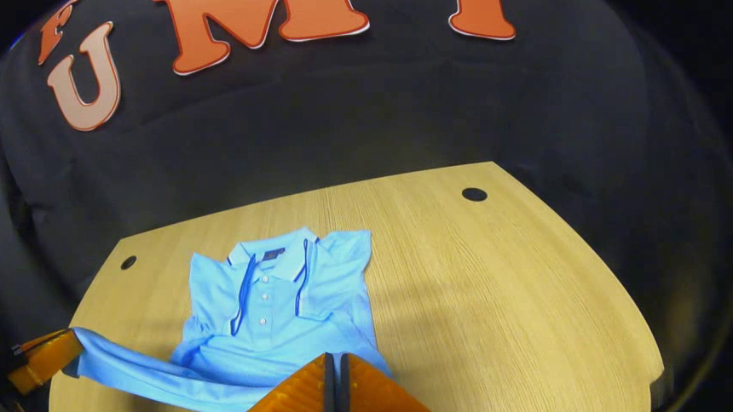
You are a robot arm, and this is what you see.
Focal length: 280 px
I'd like the distance from the camera to point <314, 283>.

353 mm.

How much distance separates the camera from point <285, 94>?

440 mm.

Point <475, 285> or point <320, 362>, farther from camera?

Point <475, 285>.

What's the distance from my viewpoint to point <387, 171>?

608 mm.

how far is it point <227, 339> to point <285, 94>

455 mm.

Distance of point <164, 62> from camera < 200 mm?

No.

How far does point <227, 339> lie from the point of view of this shot?

274 mm.

